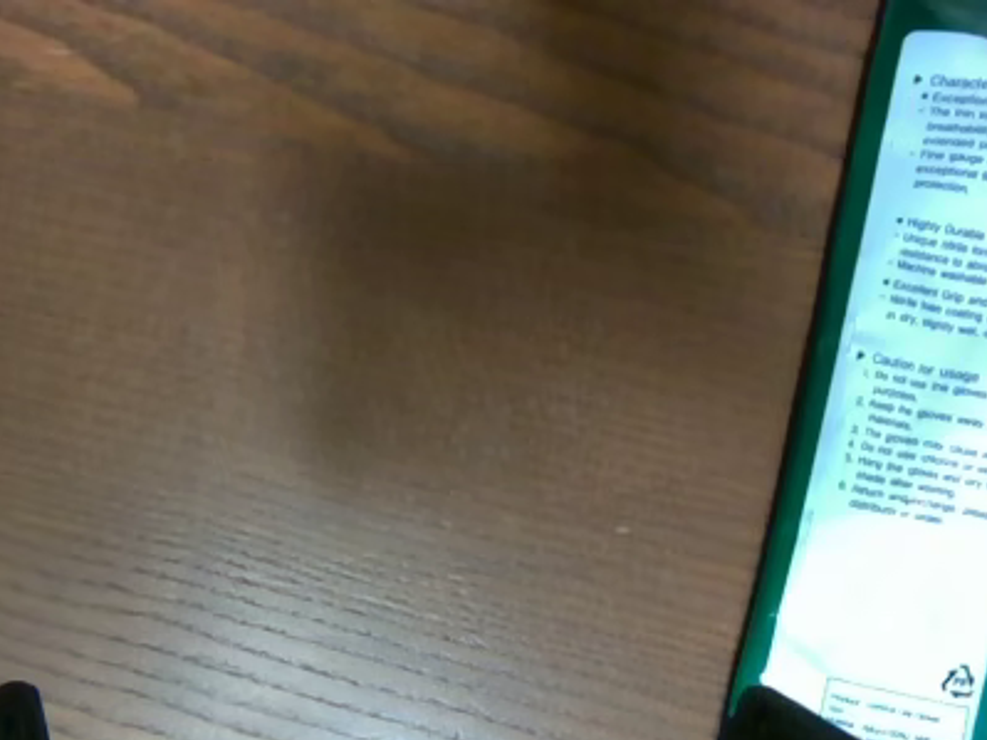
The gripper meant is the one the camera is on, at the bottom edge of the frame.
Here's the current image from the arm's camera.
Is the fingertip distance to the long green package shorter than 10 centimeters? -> No
